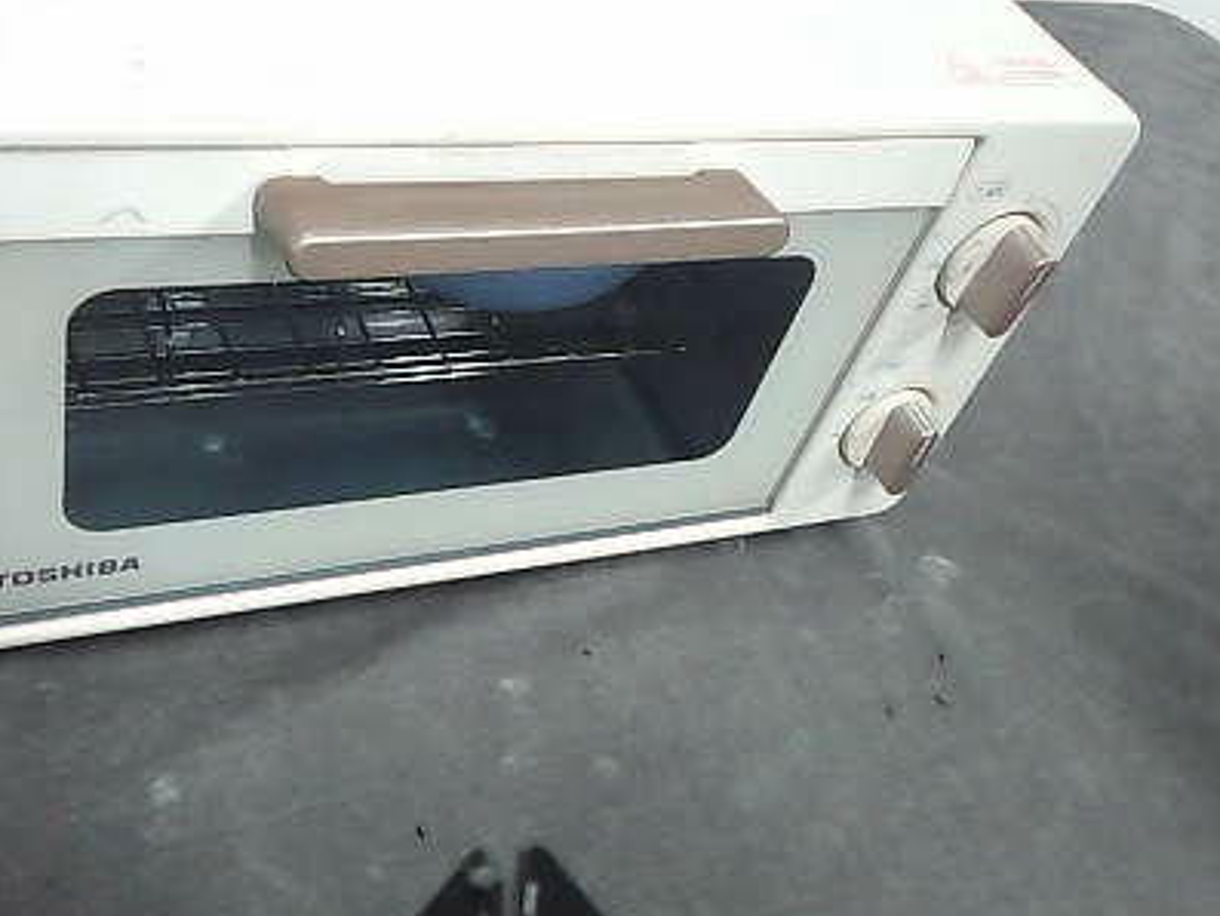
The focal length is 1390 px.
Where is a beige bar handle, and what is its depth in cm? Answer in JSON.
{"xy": [336, 232], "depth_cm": 30.6}
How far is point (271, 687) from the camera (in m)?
0.454
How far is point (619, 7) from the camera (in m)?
0.381
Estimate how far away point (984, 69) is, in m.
0.415
